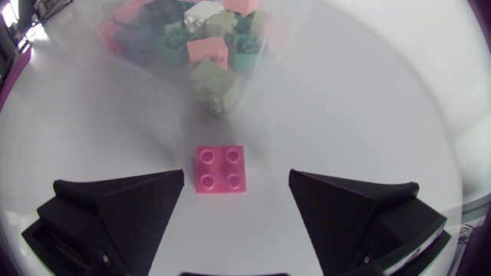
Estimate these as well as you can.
Q: What's the pink brick located at (221, 169)'s width, in m? Reply in plain English.
A: Best guess: 0.031 metres.
